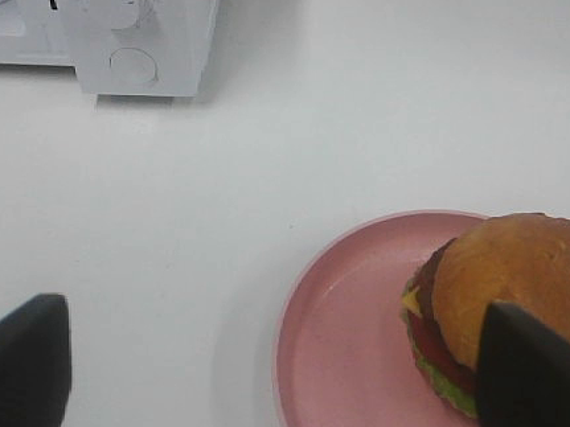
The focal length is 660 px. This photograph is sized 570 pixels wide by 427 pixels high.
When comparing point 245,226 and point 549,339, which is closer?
point 549,339

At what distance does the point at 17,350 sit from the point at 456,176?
1.349 feet

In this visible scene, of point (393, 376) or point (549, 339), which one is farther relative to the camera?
point (393, 376)

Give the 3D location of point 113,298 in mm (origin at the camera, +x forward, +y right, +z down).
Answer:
(406, -104, 51)

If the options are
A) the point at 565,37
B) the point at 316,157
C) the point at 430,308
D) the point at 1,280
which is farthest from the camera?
the point at 565,37

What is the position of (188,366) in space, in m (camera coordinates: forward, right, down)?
(0.376, -0.054, 0.085)

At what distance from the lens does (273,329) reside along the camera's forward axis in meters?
0.391

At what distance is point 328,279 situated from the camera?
15.54 inches

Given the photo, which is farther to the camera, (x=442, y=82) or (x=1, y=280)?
(x=442, y=82)

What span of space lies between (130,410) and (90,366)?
3.6cm

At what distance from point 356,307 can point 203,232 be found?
116mm

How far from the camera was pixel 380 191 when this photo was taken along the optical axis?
0.462 meters

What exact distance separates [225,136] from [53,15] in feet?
0.491

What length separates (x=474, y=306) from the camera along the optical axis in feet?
0.993

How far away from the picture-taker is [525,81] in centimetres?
54.3

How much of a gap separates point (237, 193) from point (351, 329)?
13.4cm

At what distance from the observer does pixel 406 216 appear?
40.5cm

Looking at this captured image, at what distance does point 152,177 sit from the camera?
0.471 m

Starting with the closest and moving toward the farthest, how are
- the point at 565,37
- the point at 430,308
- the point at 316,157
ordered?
the point at 430,308
the point at 316,157
the point at 565,37

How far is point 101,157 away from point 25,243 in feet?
0.283

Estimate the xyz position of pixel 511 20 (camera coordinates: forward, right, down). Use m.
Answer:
(0.599, 0.206, -0.176)

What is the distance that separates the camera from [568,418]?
9.4 centimetres

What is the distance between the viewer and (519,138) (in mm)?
498
